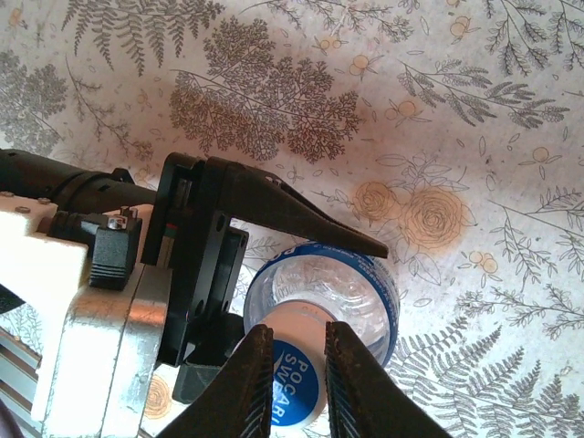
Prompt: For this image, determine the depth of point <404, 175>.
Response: 24.5 cm.

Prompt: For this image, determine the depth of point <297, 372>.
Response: 9.4 cm.

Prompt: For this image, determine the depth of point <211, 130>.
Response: 28.1 cm.

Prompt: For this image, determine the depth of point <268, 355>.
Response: 8.1 cm.

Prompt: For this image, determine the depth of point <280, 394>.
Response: 9.5 cm.

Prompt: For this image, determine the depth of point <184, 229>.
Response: 14.7 cm.

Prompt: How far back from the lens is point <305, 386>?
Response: 9.4 cm.

